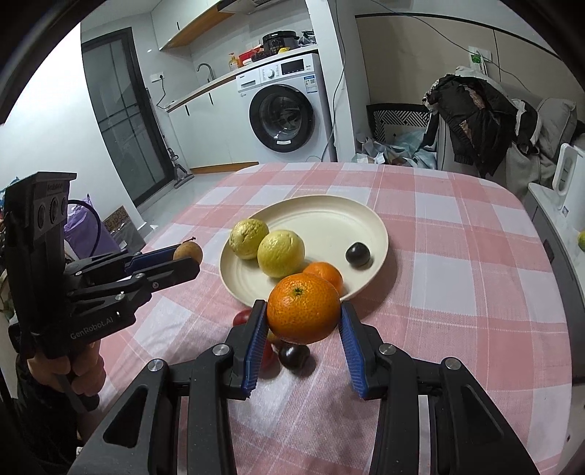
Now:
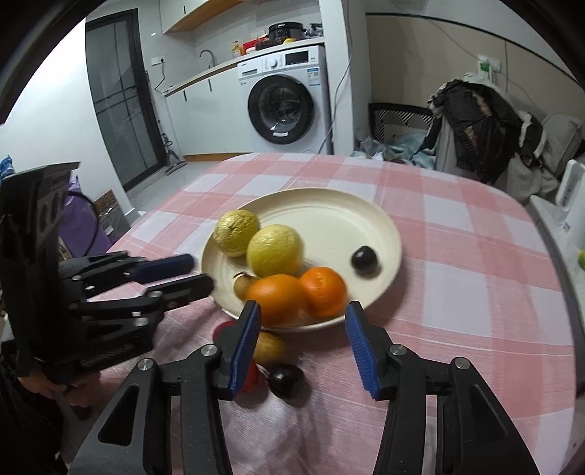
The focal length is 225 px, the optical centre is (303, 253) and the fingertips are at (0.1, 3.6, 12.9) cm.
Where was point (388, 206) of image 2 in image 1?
[381, 206]
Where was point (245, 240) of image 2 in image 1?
[256, 245]
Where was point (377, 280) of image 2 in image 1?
[369, 271]
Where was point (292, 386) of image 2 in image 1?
[300, 359]
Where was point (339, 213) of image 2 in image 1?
[336, 216]
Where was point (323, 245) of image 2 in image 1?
[323, 244]
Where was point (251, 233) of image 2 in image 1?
[260, 238]
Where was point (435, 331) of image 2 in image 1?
[422, 311]
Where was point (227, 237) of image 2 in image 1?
[241, 243]
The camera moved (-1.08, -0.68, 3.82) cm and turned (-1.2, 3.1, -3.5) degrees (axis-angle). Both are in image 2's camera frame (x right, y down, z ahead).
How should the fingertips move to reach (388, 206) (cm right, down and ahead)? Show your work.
Same point in image 1: (381, 206)
Lens distortion: small
With the camera's turn undone = (381, 206) rotated by (1.2, -3.1, 3.5) degrees = (371, 206)
Parallax in x = 371 − 388 = -17 px
Pixels from centre = 371 − 303 = 68 px
Depth = (focal length × move right − pixels from centre × move ahead) ÷ parallax = (225 × (-1.08) − 68 × 3.82) ÷ (-17) = (-243 − 259.76) ÷ (-17) = -502.76 ÷ (-17) = 29.6 cm
Right of the camera ≈ 11.9 cm
Down from the camera ≈ -6.6 cm
From the fingertips = (right, down, depth) − fingertips = (11.9, -6.6, 29.6) − (0.1, 3.6, 12.9) = (11.8, -10.2, 16.7) cm
Is that point where the fingertips would close? no
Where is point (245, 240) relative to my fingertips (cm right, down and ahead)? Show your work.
Same point in image 1: (256, 245)
Lens distortion: small
With the camera's turn undone = (256, 245) rotated by (1.2, -3.1, 3.5) degrees = (244, 237)
Parallax in y = 237 − 240 = -3 px, too small to triangulate
Depth ≈ 21.5 cm
Right of the camera ≈ -5.7 cm
Down from the camera ≈ -1.2 cm
From the fingertips = (right, down, depth) − fingertips = (-5.7, -1.2, 21.5) − (0.1, 3.6, 12.9) = (-5.8, -4.8, 8.6) cm
Is that point where the fingertips would close? no
